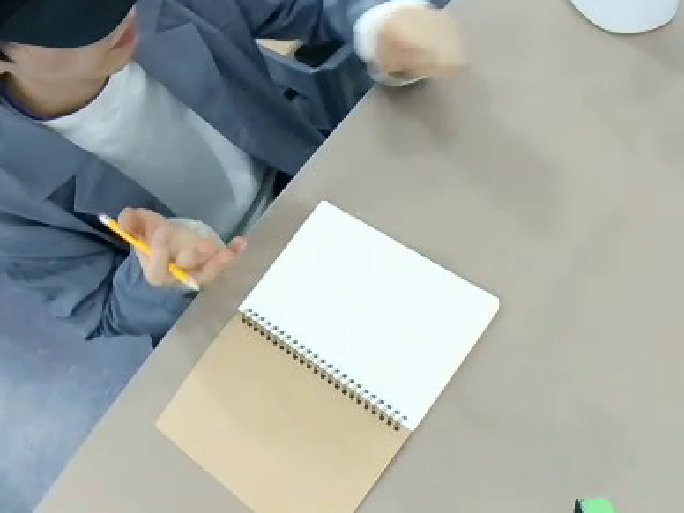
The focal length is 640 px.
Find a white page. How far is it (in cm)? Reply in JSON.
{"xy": [374, 307], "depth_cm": 59.0}
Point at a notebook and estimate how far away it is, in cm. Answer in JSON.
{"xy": [339, 351], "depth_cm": 58.4}
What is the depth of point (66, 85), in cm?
48.2
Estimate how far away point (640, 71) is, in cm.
60.5
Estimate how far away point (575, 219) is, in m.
0.574
